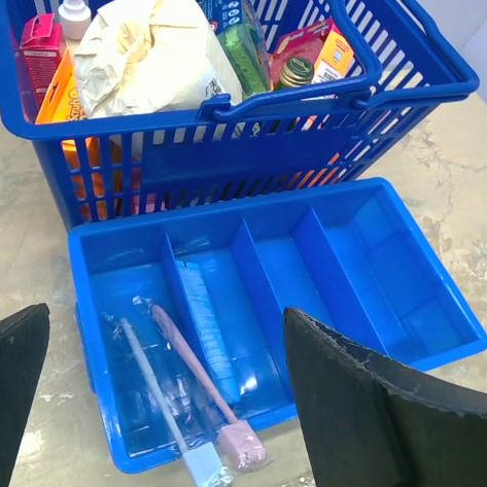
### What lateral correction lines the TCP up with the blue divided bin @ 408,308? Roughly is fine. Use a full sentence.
I need to move sideways to line up with the blue divided bin @ 408,308, and the move is 25 cm to the right.

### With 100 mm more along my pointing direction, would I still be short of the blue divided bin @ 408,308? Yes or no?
Yes.

